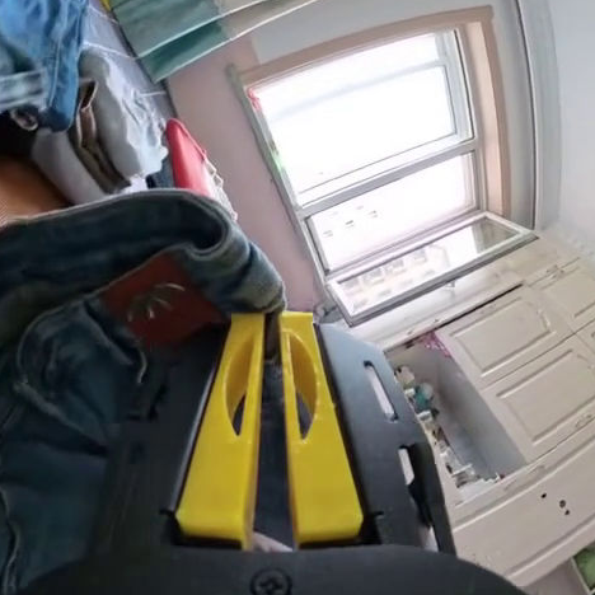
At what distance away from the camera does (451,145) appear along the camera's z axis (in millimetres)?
4037

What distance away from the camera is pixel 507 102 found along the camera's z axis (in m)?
3.368

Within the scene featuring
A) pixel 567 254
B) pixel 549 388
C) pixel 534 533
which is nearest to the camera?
pixel 534 533

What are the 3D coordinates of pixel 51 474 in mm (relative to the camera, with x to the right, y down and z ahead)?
(-304, 219, 345)

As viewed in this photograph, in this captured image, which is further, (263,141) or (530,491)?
(263,141)

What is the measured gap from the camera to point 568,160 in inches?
136.59

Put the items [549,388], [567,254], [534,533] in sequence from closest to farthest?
[534,533] → [549,388] → [567,254]

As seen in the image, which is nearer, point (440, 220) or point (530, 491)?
point (530, 491)

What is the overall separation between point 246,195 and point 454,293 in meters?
2.565

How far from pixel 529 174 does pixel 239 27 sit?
12.642 feet

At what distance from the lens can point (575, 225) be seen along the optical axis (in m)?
3.818

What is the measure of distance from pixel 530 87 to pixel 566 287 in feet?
7.532

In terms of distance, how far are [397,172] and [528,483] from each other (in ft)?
11.629

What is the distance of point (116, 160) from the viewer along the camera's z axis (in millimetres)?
743

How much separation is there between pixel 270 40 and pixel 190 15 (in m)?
0.890

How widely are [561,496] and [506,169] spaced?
3.675 meters

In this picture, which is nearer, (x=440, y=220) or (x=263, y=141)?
(x=263, y=141)

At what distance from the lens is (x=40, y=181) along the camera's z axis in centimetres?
62.4

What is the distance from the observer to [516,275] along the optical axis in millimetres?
3838

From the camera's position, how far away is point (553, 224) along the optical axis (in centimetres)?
422.5

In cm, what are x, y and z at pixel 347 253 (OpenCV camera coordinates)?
(68.2, -59.4, 480.3)

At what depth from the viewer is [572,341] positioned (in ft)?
9.897

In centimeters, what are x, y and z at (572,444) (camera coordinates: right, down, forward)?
(234.4, 119.9, 235.2)
